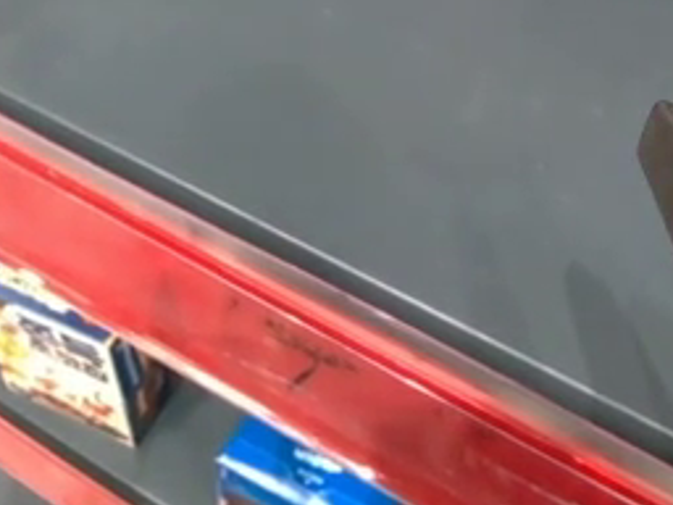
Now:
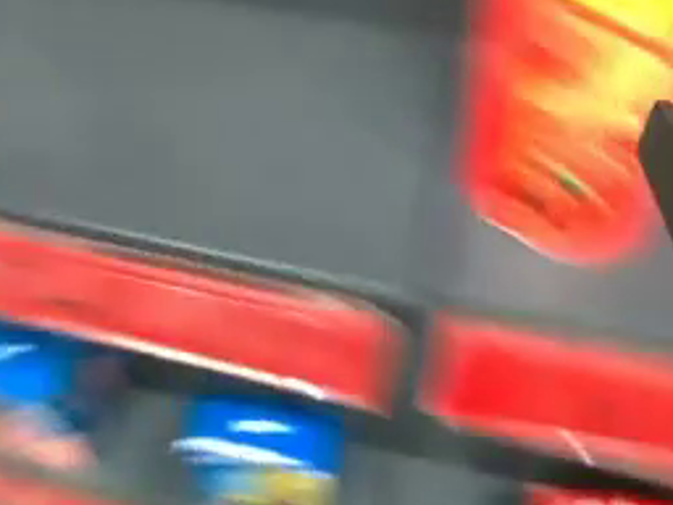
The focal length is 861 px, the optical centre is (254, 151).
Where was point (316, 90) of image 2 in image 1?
out of view
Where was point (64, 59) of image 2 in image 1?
out of view
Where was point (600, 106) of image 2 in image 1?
out of view
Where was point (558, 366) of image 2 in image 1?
out of view
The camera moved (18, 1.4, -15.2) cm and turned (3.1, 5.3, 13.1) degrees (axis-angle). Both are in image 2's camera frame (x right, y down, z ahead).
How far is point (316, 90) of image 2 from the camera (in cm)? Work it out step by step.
Match in image 1: out of view, so can't triangulate
Estimated depth ~ 35.6 cm
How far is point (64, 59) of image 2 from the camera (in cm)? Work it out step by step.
Match in image 1: out of view, so can't triangulate
Estimated depth ~ 38.2 cm
